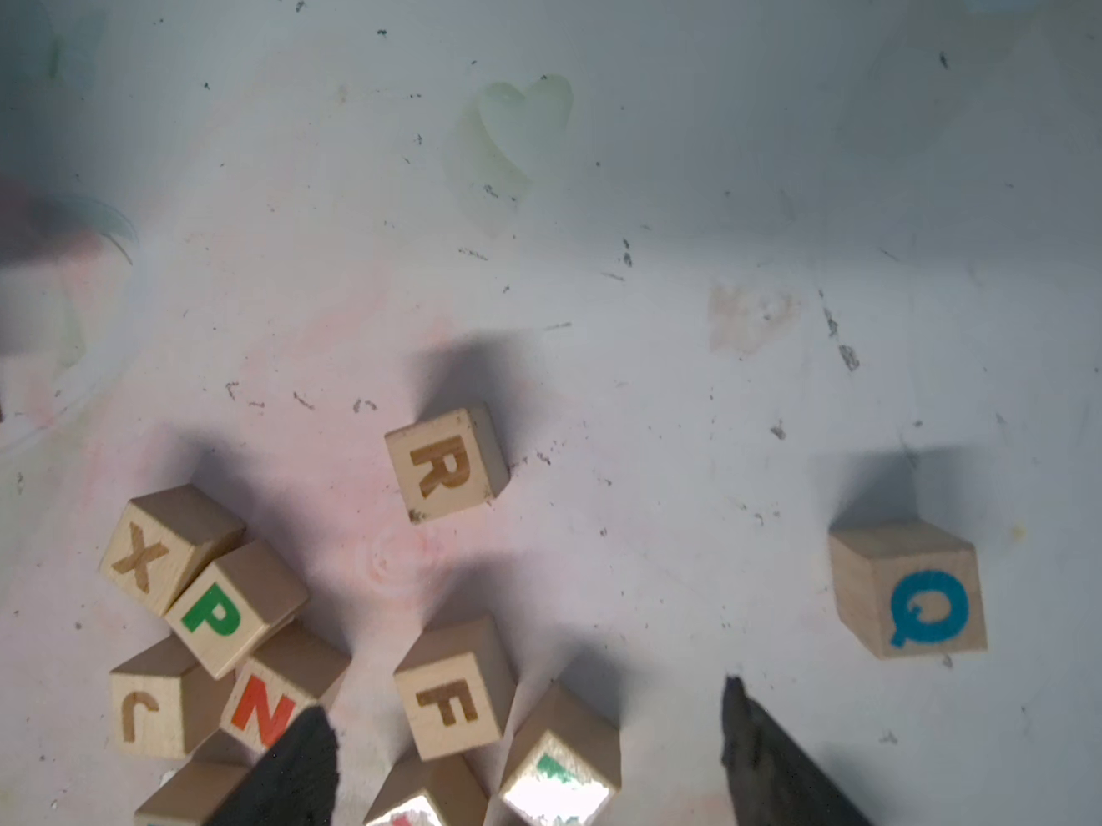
1. If the camera wanted to lean toward the plain-faced block @ x=175, y=527, which way would it lean, right or left?
left
2. From which side should air be blown at the light-wood letter block @ x=169, y=702 to move it away from the photo's middle, right or left?
right
